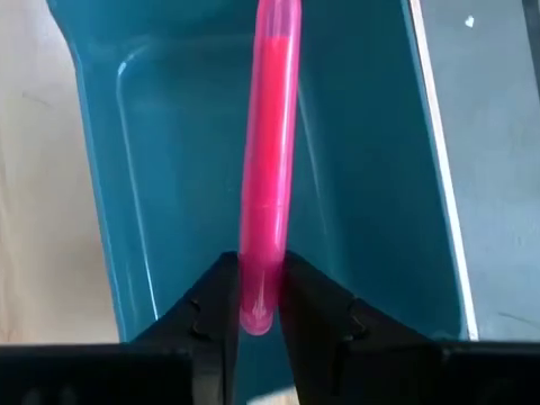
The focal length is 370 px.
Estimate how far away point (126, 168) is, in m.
0.20
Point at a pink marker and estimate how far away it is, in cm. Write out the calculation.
Position in the image: (267, 169)
Opposite edges: (245, 166), (293, 169)
Span in the image = sqrt((293 - 245)**2 + (169 - 166)**2) = 48 px
Real span ~ 1.2 cm
Distance from the camera = focal length * real span / span in the image = 370 * 1.2 / 48 = 9.2 cm
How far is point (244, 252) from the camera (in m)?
0.10
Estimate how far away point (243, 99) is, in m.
0.22
